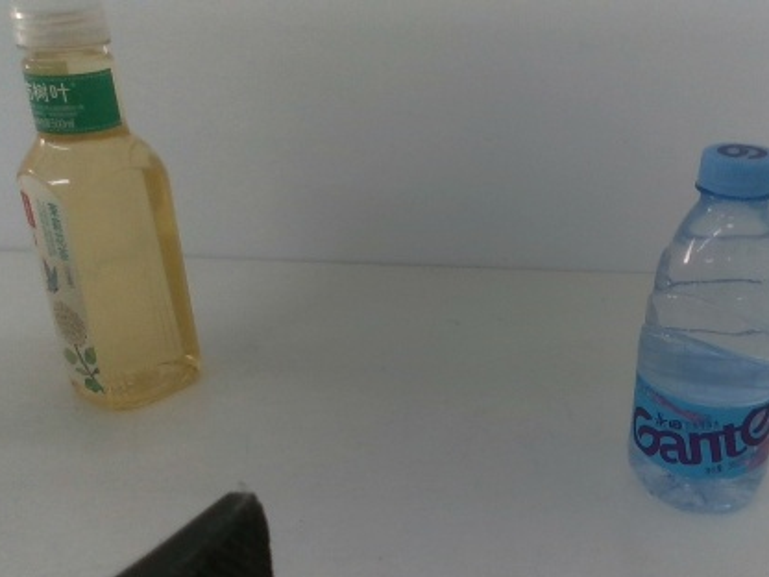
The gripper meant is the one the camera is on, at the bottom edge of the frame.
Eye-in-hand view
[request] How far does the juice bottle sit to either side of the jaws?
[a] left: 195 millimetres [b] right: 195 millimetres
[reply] [a] left: 195 millimetres
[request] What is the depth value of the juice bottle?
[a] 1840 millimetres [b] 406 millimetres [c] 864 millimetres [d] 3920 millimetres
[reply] [b] 406 millimetres
